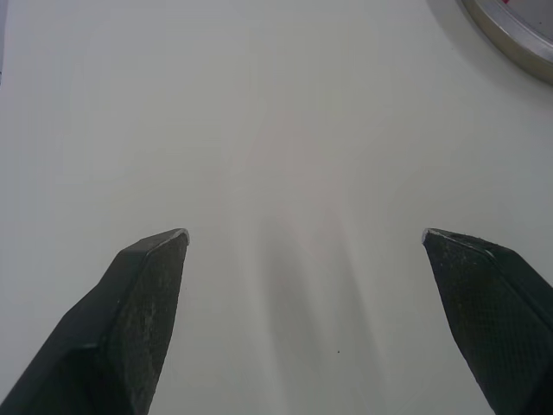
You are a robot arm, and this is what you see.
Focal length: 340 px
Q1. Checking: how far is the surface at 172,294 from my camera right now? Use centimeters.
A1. The camera is 8.5 cm from the surface at 172,294.

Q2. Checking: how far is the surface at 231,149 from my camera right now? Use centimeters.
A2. The camera is 18.6 cm from the surface at 231,149.

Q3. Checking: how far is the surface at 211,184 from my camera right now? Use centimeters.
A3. The camera is 18.2 cm from the surface at 211,184.

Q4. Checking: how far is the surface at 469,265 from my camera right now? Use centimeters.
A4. The camera is 7.8 cm from the surface at 469,265.

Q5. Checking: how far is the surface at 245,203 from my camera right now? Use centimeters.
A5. The camera is 17.4 cm from the surface at 245,203.

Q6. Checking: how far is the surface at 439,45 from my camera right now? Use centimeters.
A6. The camera is 18.0 cm from the surface at 439,45.

